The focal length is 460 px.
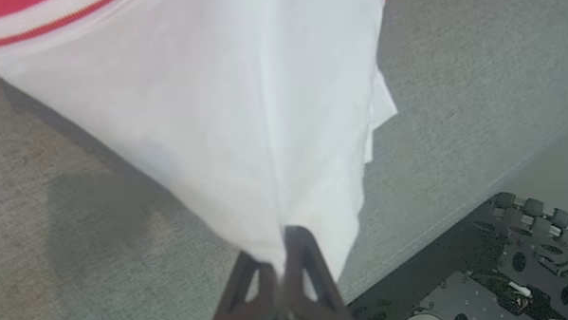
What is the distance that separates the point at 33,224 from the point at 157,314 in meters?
0.064

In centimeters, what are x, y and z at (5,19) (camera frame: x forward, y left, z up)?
(16.7, 9.7, 4.9)

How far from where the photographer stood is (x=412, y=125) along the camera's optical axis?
0.921 ft

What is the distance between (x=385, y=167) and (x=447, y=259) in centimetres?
35.5

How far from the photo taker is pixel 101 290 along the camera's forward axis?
0.189 m

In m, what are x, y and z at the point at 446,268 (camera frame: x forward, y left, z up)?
(0.565, -0.203, -0.135)

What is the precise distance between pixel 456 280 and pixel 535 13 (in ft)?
1.118

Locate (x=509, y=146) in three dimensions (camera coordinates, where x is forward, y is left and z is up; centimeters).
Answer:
(32.2, -15.7, 0.9)

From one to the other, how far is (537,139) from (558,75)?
5.4 centimetres

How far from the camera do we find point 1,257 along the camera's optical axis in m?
0.172

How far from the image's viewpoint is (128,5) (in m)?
0.177

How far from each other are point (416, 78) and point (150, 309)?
0.650 ft

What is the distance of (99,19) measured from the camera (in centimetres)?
17.4

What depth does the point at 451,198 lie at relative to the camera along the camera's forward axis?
0.294 meters

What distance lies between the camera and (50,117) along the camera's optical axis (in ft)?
0.602

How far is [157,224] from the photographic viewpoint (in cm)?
20.2

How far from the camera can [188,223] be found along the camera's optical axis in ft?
0.684
